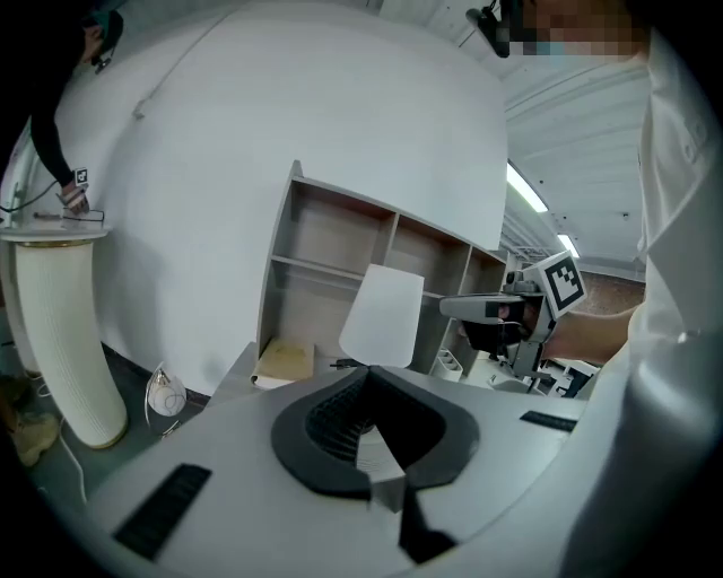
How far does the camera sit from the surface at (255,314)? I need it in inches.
Approximately 21.6 inches.
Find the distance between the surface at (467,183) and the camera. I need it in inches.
Around 26.3 inches.
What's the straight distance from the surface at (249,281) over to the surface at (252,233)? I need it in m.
Straight line: 0.166 meters.
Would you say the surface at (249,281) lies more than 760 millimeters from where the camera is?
no
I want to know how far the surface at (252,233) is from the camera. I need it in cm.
Roughly 50.0 centimeters from the viewpoint.
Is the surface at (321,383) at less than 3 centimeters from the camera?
no
